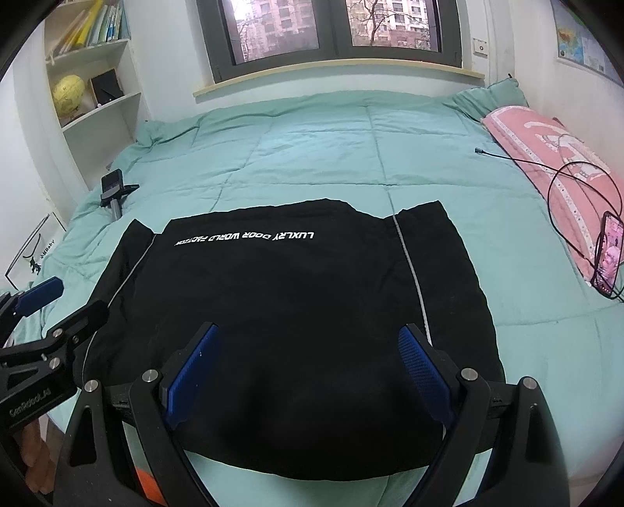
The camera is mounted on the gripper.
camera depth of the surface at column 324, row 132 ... 69.9 cm
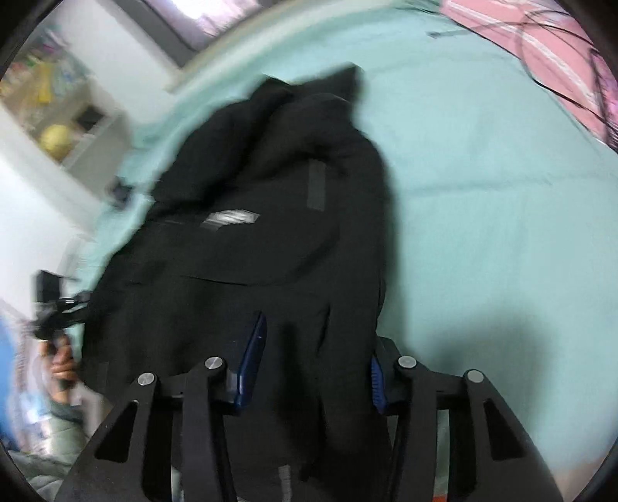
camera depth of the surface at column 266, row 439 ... 10.8 cm
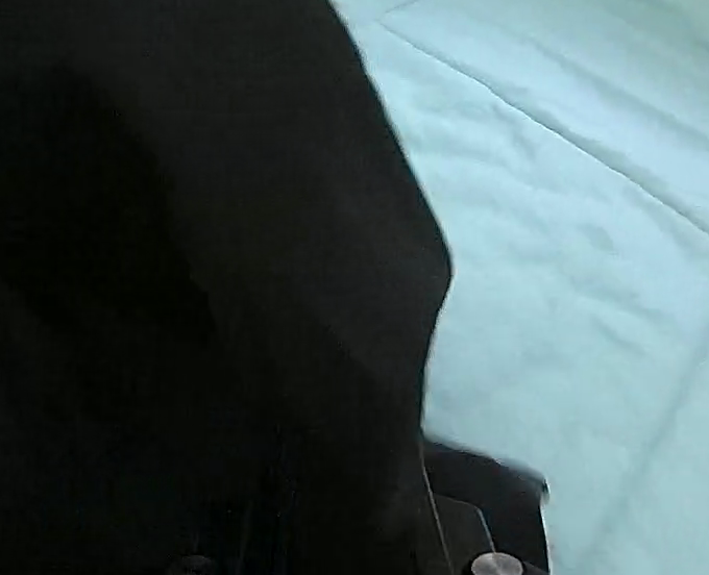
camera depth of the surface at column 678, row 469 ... 32.4 cm
